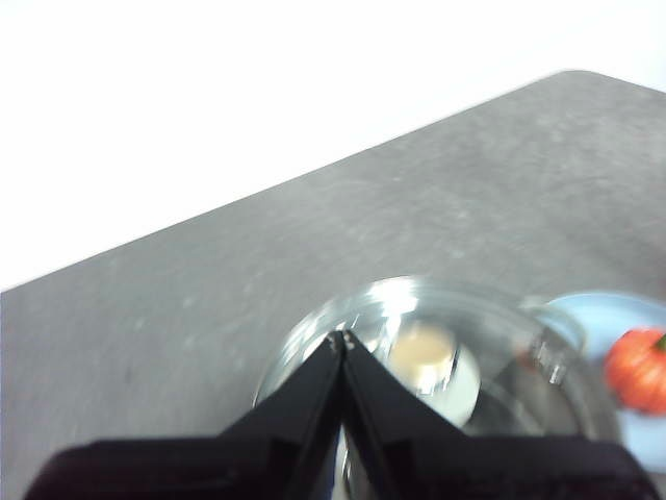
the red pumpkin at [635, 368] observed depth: 41.2 centimeters.
